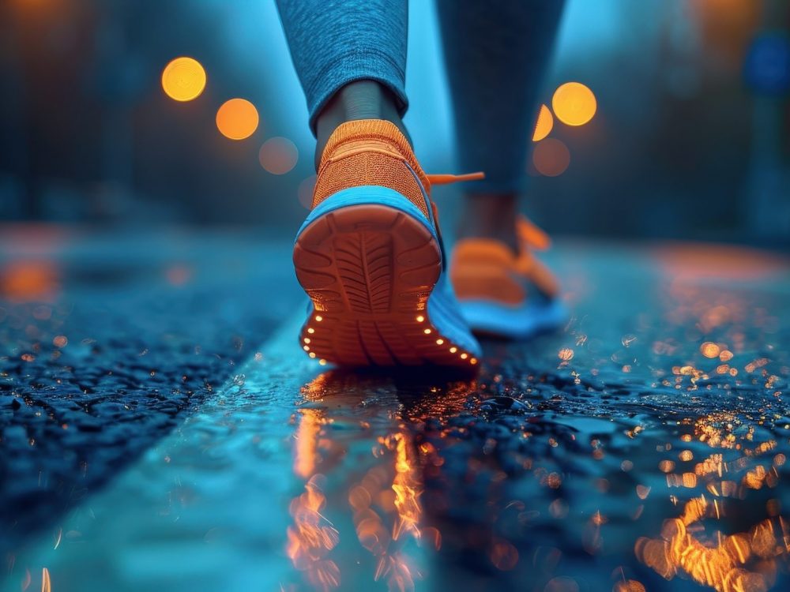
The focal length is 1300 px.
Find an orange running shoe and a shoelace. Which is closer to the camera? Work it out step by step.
Orange running shoe: pixel (378, 259), depth ≈ 78.4 cm
Shoelace: pixel (454, 177), depth ≈ 92.0 cm
Depths: 78.4 < 92.0
Closer: orange running shoe
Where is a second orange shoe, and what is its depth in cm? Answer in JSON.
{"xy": [507, 286], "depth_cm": 118.7}
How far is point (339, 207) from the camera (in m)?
0.766
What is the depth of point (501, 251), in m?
1.208
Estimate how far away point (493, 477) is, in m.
0.670
